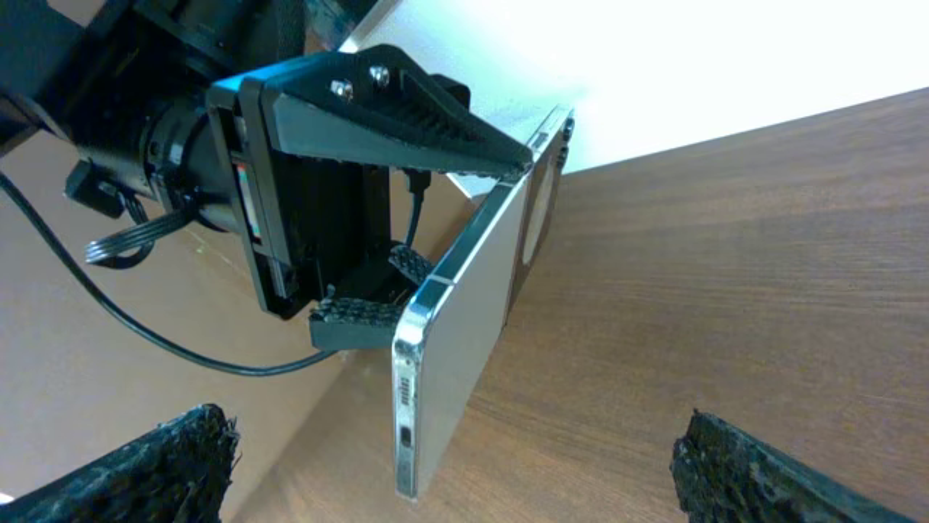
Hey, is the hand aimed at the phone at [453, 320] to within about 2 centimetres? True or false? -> true
